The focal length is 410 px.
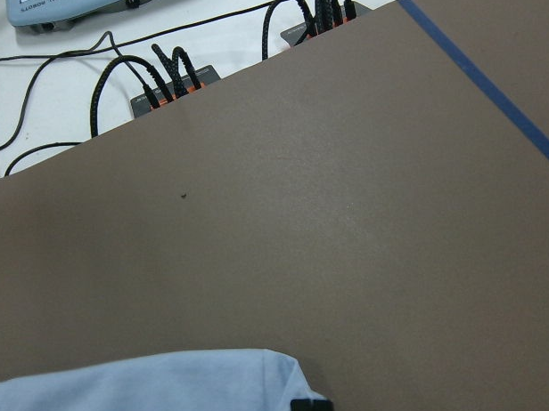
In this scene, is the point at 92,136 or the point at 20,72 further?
the point at 20,72

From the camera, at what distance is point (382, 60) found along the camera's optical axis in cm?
30.1

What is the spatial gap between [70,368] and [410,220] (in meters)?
0.210

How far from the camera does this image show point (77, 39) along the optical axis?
0.507 meters

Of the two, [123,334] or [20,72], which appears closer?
[123,334]

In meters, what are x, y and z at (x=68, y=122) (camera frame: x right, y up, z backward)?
(-0.224, 0.091, -0.448)

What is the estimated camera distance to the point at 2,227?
0.899 feet

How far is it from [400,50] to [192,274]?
219 millimetres

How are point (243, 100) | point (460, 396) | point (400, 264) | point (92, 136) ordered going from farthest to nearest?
point (92, 136) → point (243, 100) → point (400, 264) → point (460, 396)

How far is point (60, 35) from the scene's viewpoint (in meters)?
0.514

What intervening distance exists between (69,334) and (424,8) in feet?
1.110

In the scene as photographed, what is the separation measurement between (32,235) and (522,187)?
1.010ft

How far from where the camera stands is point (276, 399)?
209 mm

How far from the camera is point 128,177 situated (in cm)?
28.0

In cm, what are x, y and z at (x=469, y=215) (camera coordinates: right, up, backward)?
(11.4, -0.6, -24.1)

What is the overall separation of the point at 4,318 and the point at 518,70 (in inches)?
14.52

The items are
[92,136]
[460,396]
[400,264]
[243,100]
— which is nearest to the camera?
[460,396]

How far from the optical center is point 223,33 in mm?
475

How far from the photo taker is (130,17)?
511 mm

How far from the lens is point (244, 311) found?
0.232 metres

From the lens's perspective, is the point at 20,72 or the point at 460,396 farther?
the point at 20,72

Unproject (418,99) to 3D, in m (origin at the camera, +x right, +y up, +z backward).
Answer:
(0.099, 0.073, -0.282)

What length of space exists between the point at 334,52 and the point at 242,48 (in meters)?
0.181
